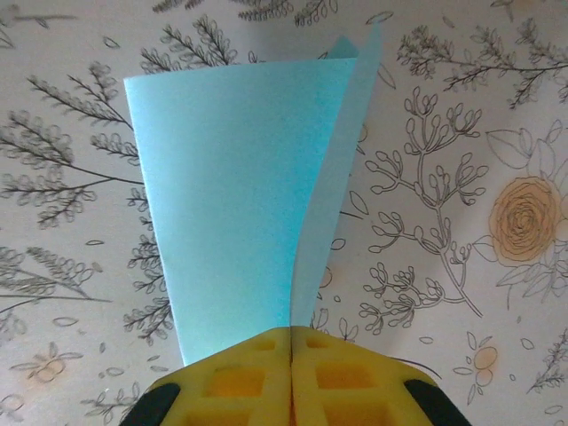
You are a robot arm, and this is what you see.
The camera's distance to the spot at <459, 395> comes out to 0.159 metres.
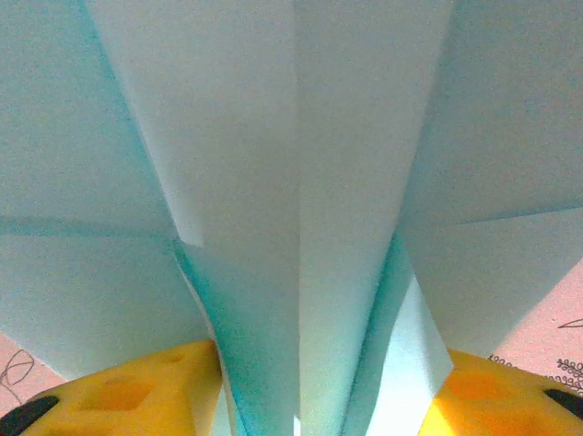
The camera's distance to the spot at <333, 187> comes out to 0.076 metres.
